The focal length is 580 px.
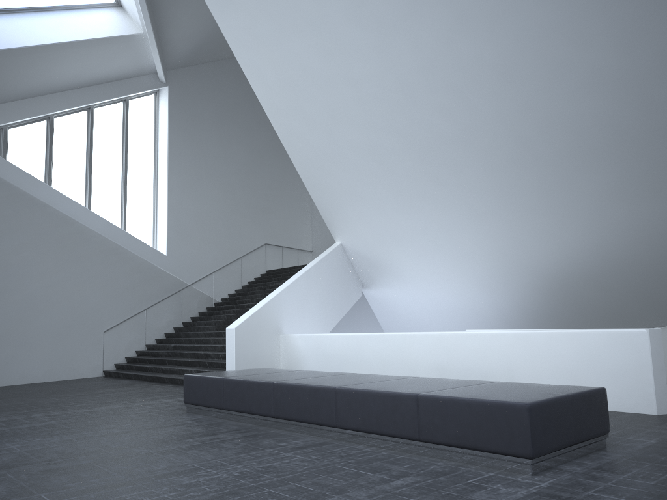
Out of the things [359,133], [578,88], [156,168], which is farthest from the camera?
[156,168]

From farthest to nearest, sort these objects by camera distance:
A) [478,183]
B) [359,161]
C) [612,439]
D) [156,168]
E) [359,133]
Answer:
[156,168] → [359,161] → [359,133] → [478,183] → [612,439]

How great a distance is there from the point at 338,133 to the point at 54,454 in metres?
8.83

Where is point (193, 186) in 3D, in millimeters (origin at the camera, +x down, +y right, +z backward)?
(-2240, -4927, -20371)

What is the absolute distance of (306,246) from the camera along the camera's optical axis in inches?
1024

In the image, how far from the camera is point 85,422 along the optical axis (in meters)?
8.06

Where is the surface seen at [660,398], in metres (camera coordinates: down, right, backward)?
(1.90, 4.19, -7.40)

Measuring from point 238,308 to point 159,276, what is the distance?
2735mm

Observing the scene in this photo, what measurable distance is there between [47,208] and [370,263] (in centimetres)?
908

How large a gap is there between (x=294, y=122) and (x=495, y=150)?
5.19 metres

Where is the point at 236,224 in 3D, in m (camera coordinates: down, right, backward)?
(-0.98, -3.72, -22.09)

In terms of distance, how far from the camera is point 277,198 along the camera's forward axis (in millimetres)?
24510

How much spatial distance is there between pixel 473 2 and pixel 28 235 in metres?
12.5

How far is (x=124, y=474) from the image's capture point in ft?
16.4

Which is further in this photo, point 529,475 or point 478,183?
point 478,183

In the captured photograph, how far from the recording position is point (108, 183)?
59.3 feet

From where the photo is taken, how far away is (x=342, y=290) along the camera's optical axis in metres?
17.0

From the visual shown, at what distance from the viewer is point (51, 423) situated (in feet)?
26.3

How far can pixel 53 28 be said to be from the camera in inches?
571

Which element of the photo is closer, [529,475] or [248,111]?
[529,475]

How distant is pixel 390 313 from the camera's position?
19.1 meters

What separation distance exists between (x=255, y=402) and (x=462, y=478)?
11.4 ft

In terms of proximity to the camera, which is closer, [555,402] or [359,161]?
[555,402]
